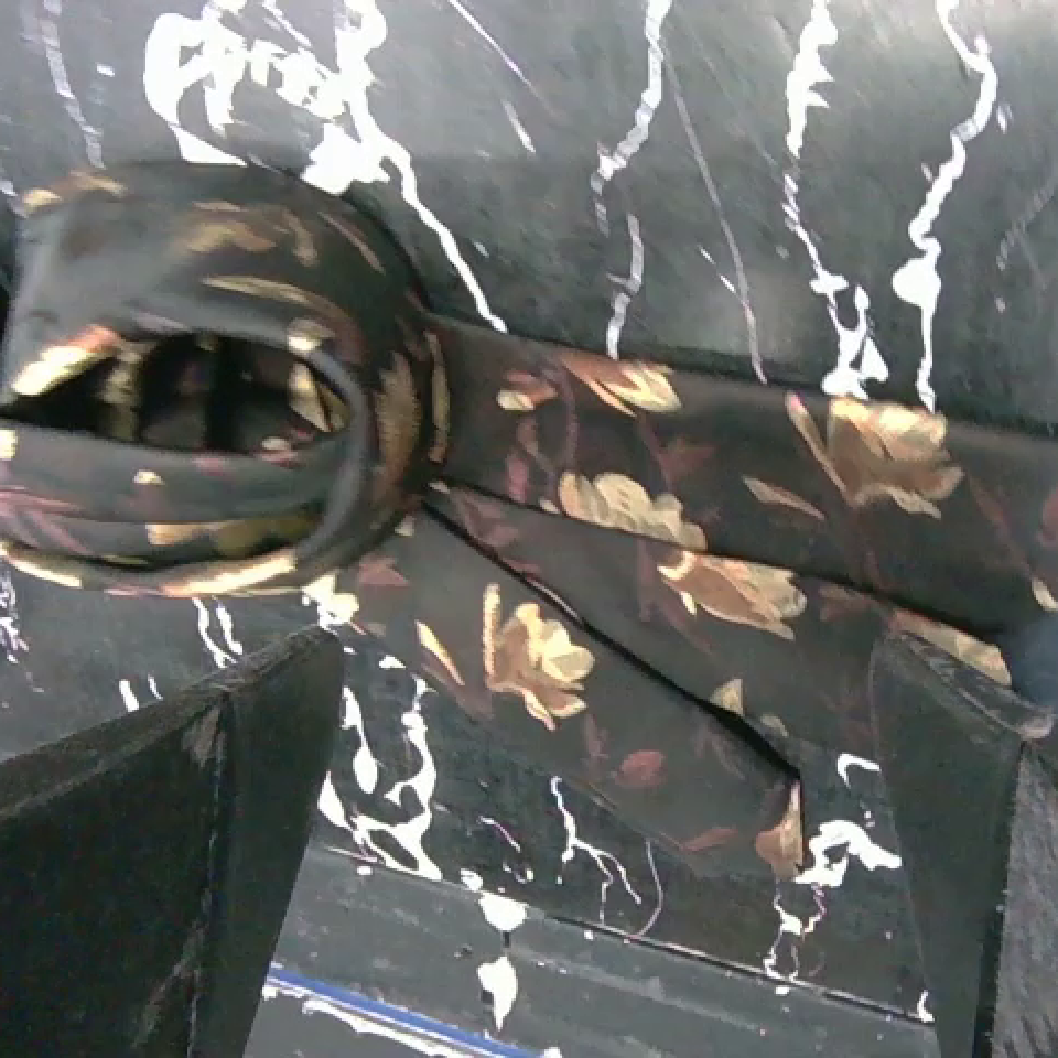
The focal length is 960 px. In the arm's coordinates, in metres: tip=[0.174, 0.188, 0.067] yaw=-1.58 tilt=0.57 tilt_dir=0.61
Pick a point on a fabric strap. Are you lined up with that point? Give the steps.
Fabric strap: pixel (633, 541)
Spot straight below the gripper: (692, 535)
Offset right in the picture ≈ -0.013 m
Offset up in the picture ≈ -0.003 m
Picture right, in the arm's axes = (cos(yaw), sin(yaw)) = (cos(-1.58), sin(-1.58)) = (-0.009, -1.000)
Picture up, in the arm's axes = (-sin(yaw), cos(yaw)) = (1.000, -0.009)
Move = offset right · picture right + offset up · picture up = -0.013 · (-0.009, -1.000) + (-0.003) · (1.000, -0.009) = (-0.003, 0.013) m
Goal = tip + move = (0.174, 0.188) + (-0.003, 0.013) = (0.171, 0.201) m
Distance to move = √((-0.003)² + 0.013²) = 0.013 m
Lined up (within 0.02 m)? 0.013 < 0.02, so yes
